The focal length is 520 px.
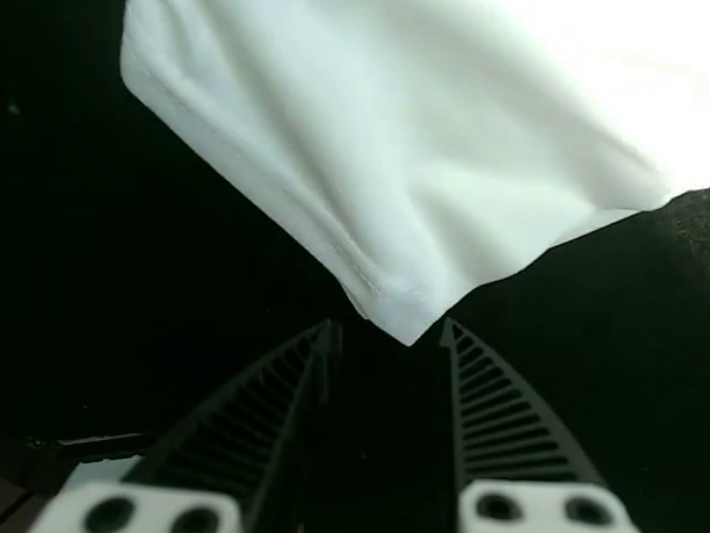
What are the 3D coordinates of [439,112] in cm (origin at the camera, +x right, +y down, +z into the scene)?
(2.2, -4.0, 13.3)

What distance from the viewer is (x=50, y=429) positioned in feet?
0.72

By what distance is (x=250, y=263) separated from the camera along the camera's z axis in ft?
0.55

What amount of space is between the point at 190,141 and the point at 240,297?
0.06 m

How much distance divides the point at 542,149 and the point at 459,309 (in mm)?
57

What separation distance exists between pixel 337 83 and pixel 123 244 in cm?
8.7

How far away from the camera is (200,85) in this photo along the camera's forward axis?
131 millimetres

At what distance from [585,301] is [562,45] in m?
0.08

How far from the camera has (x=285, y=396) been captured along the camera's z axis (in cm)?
10.7

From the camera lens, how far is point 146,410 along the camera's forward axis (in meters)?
0.21

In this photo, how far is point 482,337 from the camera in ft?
0.57

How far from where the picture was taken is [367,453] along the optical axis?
21.1cm

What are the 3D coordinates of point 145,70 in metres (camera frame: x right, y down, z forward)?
(-0.051, -0.048, 0.130)

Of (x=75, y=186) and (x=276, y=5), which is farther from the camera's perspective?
(x=75, y=186)

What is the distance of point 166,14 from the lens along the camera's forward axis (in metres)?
0.12

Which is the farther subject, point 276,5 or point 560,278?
point 560,278

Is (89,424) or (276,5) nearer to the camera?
(276,5)

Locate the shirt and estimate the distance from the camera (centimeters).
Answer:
(393, 136), 13.4 centimeters
